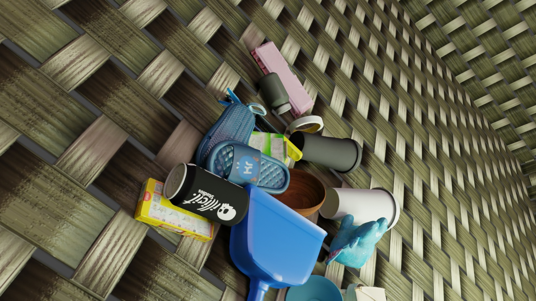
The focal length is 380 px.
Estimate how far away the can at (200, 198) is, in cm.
70.8
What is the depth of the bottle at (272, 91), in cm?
105.3
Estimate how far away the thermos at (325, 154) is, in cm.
107.7
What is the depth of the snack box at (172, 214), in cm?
71.5
